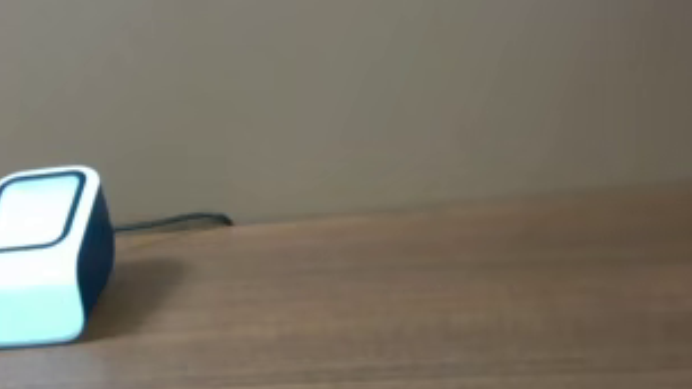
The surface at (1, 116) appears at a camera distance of 0.607 metres.
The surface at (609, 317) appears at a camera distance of 0.454 metres.
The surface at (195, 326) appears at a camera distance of 0.489 metres.
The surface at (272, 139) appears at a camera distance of 0.613 metres.
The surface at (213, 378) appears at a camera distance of 0.431 metres.
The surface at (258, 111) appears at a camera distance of 0.605 metres.
